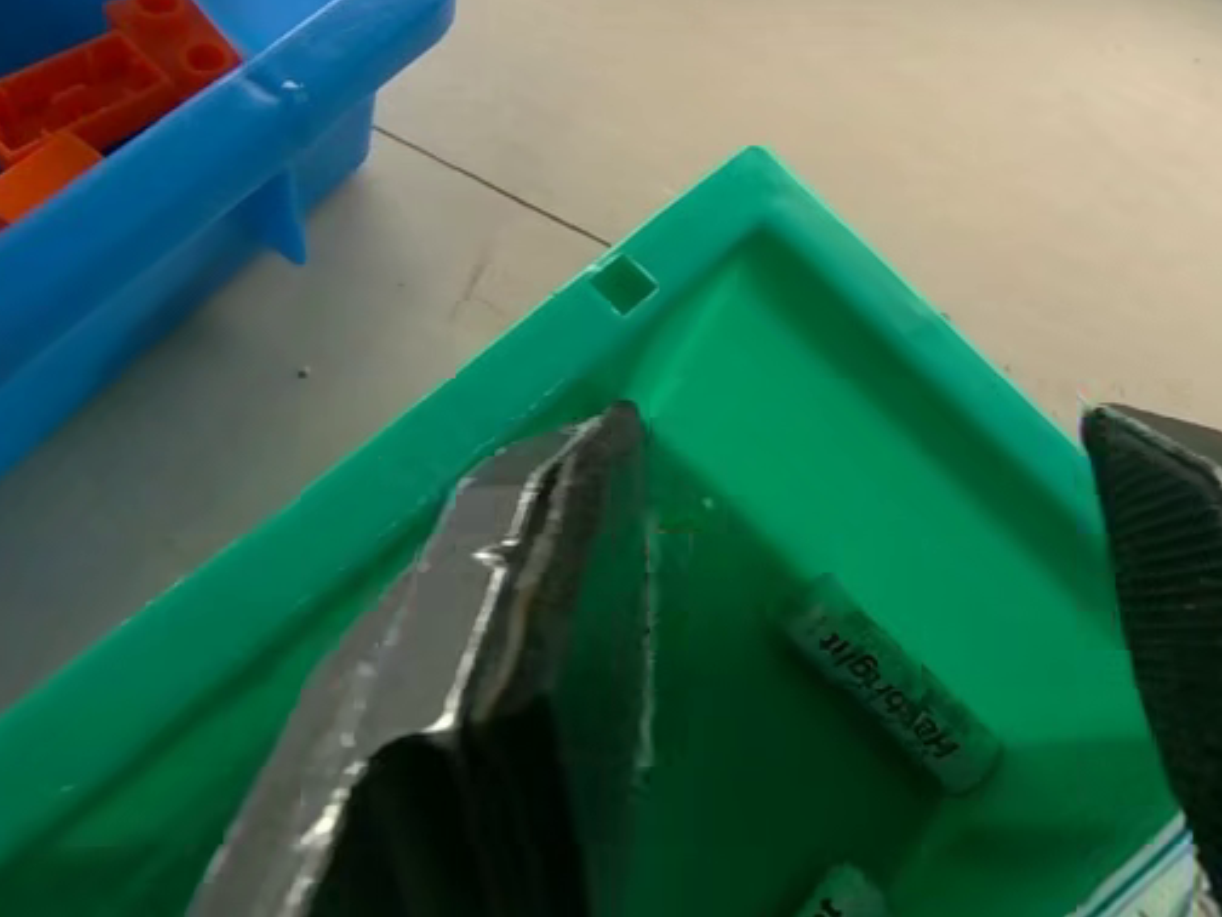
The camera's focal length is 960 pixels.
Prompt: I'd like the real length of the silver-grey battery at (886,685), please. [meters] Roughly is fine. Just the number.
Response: 0.04

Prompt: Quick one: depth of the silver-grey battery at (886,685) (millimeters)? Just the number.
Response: 170

